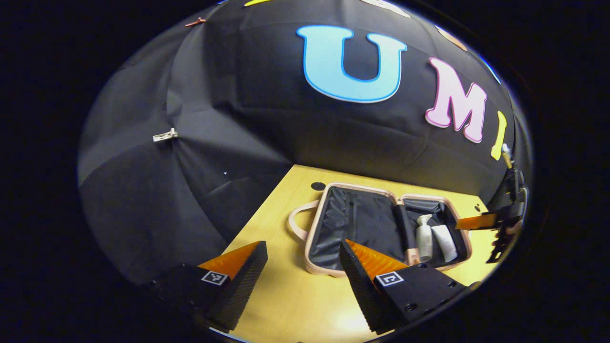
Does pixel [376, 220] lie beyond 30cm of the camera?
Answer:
yes
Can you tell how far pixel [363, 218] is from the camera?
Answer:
about 37.5cm
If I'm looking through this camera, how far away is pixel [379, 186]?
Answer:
about 60.0cm
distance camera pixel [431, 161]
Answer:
about 46.7cm
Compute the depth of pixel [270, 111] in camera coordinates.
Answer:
about 46.9cm
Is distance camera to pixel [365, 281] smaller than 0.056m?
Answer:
no
